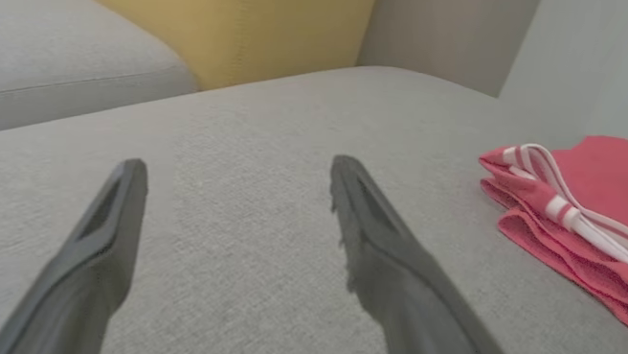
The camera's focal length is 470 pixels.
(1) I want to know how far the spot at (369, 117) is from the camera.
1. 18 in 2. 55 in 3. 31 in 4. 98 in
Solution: 1.
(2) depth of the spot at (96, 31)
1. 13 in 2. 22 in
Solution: 2.
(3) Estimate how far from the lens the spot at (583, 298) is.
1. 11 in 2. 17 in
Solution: 1.
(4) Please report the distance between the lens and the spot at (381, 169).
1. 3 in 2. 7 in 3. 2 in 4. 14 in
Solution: 4.
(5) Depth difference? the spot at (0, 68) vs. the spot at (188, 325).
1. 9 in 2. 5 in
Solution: 1.
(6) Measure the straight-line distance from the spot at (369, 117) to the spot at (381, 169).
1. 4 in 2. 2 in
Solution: 1.
